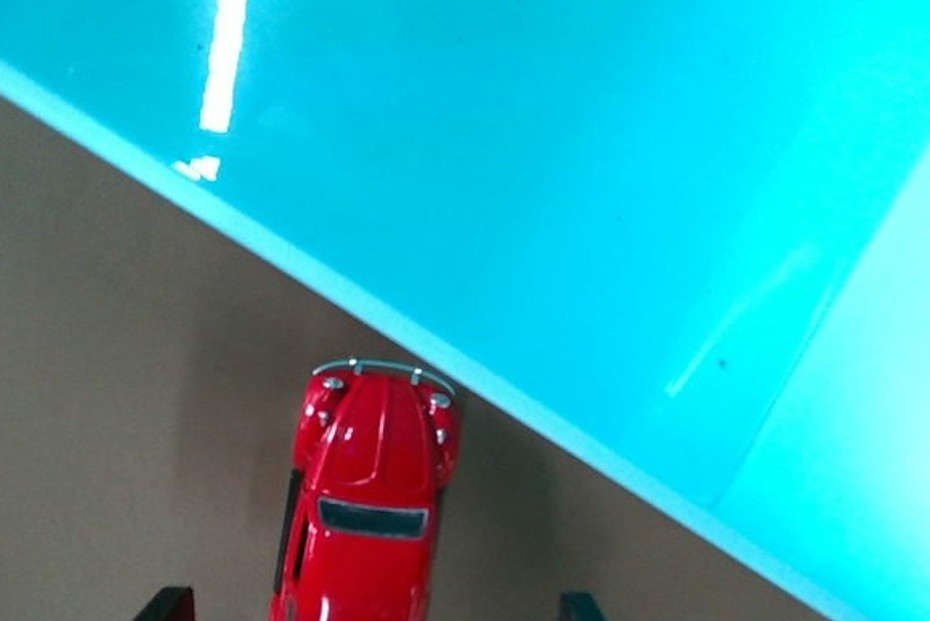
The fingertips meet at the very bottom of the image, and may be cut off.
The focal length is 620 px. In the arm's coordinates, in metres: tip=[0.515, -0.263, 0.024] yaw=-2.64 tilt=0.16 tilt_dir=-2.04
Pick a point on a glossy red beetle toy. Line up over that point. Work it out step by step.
Glossy red beetle toy: pixel (377, 427)
Where the gripper would land: (381, 604)
Error right in the picture ≈ 0.000 m
Error up in the picture ≈ 0.047 m
Picture right, in the arm's axes = (cos(yaw), sin(yaw)) = (cos(-2.64), sin(-2.64)) = (-0.877, -0.481)
Picture up, in the arm's axes = (-sin(yaw), cos(yaw)) = (0.481, -0.877)
Move = error right × picture right + error up × picture up = 0.000 × (-0.877, -0.481) + 0.047 × (0.481, -0.877) = (0.023, -0.041) m
Goal = tip + move = (0.515, -0.263) + (0.023, -0.041) = (0.538, -0.304) m
Distance to move = √(0.023² + (-0.041)²) = 0.047 m
Lined up already (within 0.02 m)? 0.047 ≥ 0.02, so no
